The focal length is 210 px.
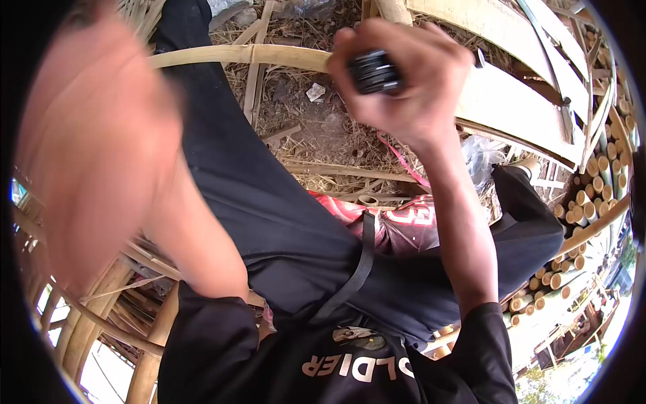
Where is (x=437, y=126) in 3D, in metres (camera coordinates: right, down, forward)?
(0.075, -0.051, 0.126)

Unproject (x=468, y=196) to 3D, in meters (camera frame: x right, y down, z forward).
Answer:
(0.140, -0.002, 0.175)

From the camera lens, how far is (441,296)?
293 mm

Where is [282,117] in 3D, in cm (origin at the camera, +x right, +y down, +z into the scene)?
(-13.7, -22.9, 54.5)

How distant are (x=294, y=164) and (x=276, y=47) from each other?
0.418 metres

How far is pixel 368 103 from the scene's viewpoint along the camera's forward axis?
4.76 inches

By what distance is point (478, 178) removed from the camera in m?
0.591

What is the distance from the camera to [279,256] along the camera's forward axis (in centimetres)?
26.9

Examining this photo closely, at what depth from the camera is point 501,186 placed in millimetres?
467

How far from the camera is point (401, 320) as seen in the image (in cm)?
31.1

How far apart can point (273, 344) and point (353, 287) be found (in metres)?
0.140

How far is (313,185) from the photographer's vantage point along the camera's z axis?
0.599 m

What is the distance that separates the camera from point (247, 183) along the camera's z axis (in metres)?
0.243

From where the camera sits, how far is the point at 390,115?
0.123 m
